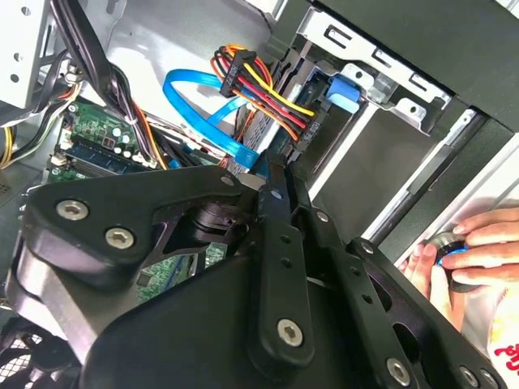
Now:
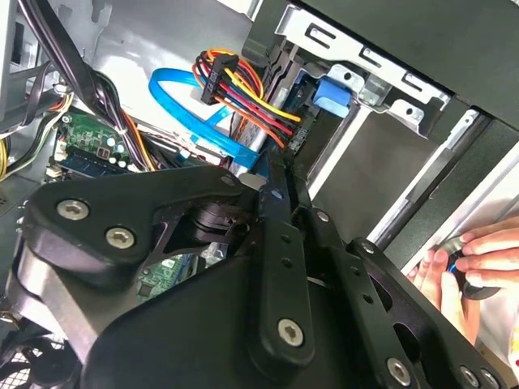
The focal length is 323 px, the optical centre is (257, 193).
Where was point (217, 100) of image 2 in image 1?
[234, 93]
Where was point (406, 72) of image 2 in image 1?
[413, 73]
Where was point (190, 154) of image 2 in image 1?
[197, 146]
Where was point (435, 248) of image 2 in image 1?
[424, 242]
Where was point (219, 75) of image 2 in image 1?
[239, 70]
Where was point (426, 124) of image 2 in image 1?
[427, 121]
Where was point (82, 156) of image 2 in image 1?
[87, 145]
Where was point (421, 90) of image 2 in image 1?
[425, 90]
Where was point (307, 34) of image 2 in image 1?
[326, 34]
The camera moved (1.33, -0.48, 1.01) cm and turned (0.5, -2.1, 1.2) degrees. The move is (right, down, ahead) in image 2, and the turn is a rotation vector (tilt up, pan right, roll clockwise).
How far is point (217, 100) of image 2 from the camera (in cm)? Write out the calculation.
In image 1: (234, 93)
Lens distortion: small
Without the rotation = (234, 93) rotated by (-0.5, 2.1, -1.2) degrees = (244, 97)
Disparity in x = 244 - 217 = 27 px
Pixels from centre = 244 - 257 = -13 px
Depth = (focal length · move right - pixels from centre · move ahead) / disparity = (323 · 1.33 - (-13) · 1.01) / 27 = (429.59 - (-13.13)) / 27 = 442.72 / 27 = 16.4 cm
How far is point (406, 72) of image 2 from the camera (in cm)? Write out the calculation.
In image 1: (413, 73)
Lens distortion: small
Without the rotation = (413, 73) rotated by (-0.5, 2.1, -1.2) degrees = (425, 71)
Disparity in x = 425 - 406 = 19 px
Pixels from centre = 425 - 257 = 168 px
Depth = (focal length · move right - pixels from centre · move ahead) / disparity = (323 · 1.33 - 168 · 1.01) / 19 = (429.59 - 169.68) / 19 = 259.91 / 19 = 13.7 cm
